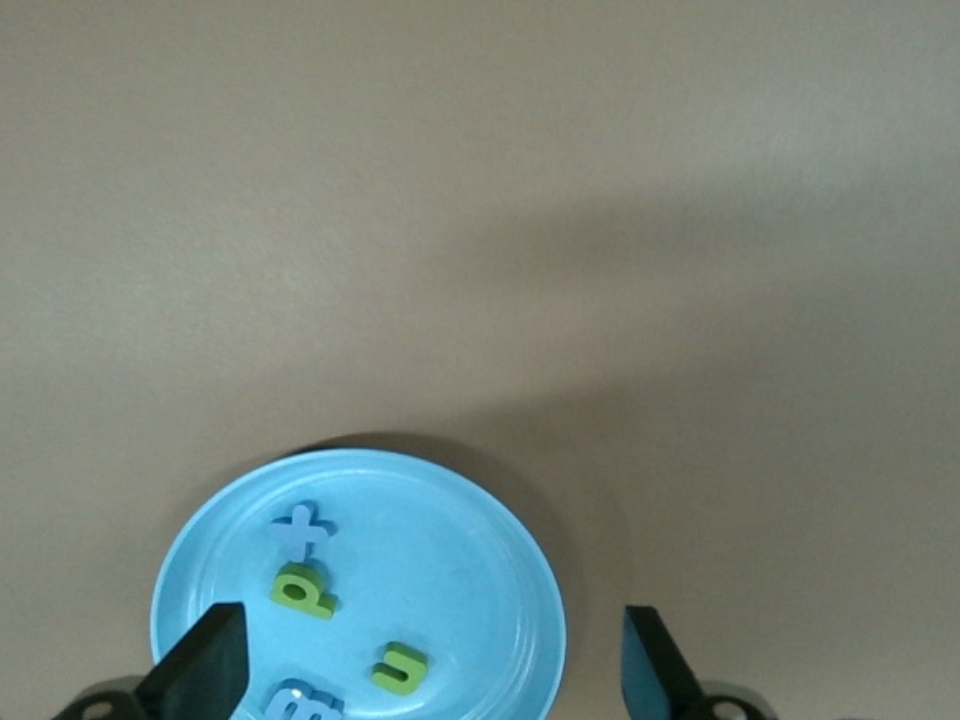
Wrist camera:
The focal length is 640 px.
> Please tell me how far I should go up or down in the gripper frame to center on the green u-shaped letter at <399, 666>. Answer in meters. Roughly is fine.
0.09 m down
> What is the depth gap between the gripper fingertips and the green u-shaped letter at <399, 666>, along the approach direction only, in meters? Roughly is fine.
0.15 m
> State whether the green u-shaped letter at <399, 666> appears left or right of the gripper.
left
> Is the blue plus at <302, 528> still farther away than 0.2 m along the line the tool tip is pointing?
nope
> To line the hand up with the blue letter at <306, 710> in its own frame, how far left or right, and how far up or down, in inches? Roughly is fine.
3 in to the left / 4 in down
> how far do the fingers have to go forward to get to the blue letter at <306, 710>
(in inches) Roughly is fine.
6 in
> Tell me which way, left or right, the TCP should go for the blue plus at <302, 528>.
left
